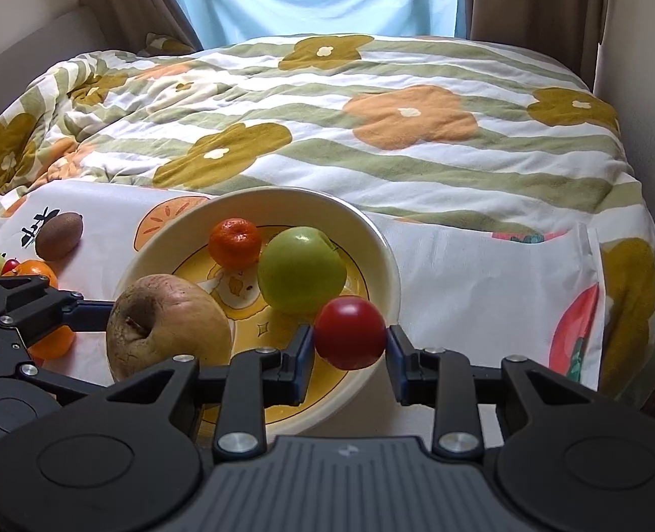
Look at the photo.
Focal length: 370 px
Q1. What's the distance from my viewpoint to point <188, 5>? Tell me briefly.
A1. 1344 millimeters, roughly.

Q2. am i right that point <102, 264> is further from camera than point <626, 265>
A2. Nope.

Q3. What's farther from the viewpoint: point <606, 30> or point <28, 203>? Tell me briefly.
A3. Looks like point <606, 30>.

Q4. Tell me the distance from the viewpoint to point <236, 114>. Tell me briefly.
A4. Around 875 millimeters.

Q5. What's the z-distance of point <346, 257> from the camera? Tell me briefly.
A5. 267 millimeters, roughly.

